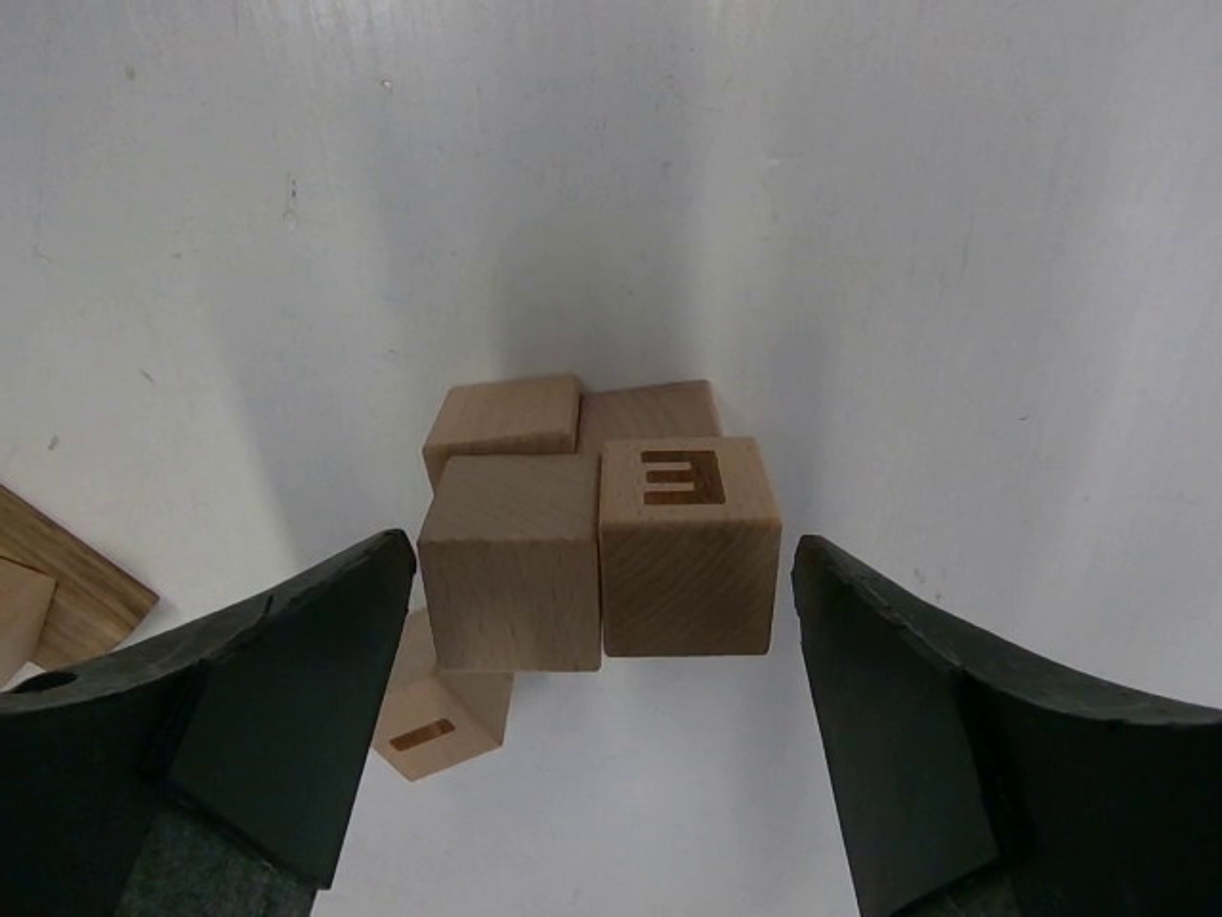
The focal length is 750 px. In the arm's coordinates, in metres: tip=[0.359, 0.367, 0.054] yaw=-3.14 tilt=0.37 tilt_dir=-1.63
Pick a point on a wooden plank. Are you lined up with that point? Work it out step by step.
Wooden plank: pixel (100, 602)
Spot straight below the gripper: (599, 547)
Gap right in the image ≈ -0.129 m
Gap up in the image ≈ -0.036 m
Image right, in the arm's axes = (cos(yaw), sin(yaw)) = (cos(-3.14), sin(-3.14)) = (-1.000, -0.002)
Image up, in the arm's axes = (-sin(yaw), cos(yaw)) = (0.002, -1.000)
Move = gap right × image right + gap up × image up = -0.129 × (-1.000, -0.002) + (-0.036) × (0.002, -1.000) = (0.129, 0.036) m
Goal = tip + move = (0.359, 0.367) + (0.129, 0.036) = (0.488, 0.403) m
Distance to move = √(0.129² + 0.036²) = 0.134 m
Lined up (within 0.02 m)? 0.134 ≥ 0.02, so no
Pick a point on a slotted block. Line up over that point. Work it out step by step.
Slotted block: pixel (524, 415)
Spot straight below the gripper: (599, 547)
Gap right in the image ≈ -0.016 m
Gap up in the image ≈ 0.019 m
Image right, in the arm's axes = (cos(yaw), sin(yaw)) = (cos(-3.14), sin(-3.14)) = (-1.000, -0.002)
Image up, in the arm's axes = (-sin(yaw), cos(yaw)) = (0.002, -1.000)
Move = gap right × image right + gap up × image up = -0.016 × (-1.000, -0.002) + 0.019 × (0.002, -1.000) = (0.016, -0.019) m
Goal = tip + move = (0.359, 0.367) + (0.016, -0.019) = (0.375, 0.348) m
Distance to move = √(0.016² + (-0.019)²) = 0.025 m
Lined up to begin with (within 0.02 m)? 0.025 ≥ 0.02, so no
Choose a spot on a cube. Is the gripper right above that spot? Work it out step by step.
Cube: pixel (680, 409)
Spot straight below the gripper: (599, 547)
Gap right in the image ≈ 0.017 m
Gap up in the image ≈ 0.017 m
Image right, in the arm's axes = (cos(yaw), sin(yaw)) = (cos(-3.14), sin(-3.14)) = (-1.000, -0.002)
Image up, in the arm's axes = (-sin(yaw), cos(yaw)) = (0.002, -1.000)
Move = gap right × image right + gap up × image up = 0.017 × (-1.000, -0.002) + 0.017 × (0.002, -1.000) = (-0.017, -0.017) m
Goal = tip + move = (0.359, 0.367) + (-0.017, -0.017) = (0.342, 0.350) m
Distance to move = √((-0.017)² + (-0.017)²) = 0.024 m
Lined up (within 0.02 m)? 0.024 ≥ 0.02, so no
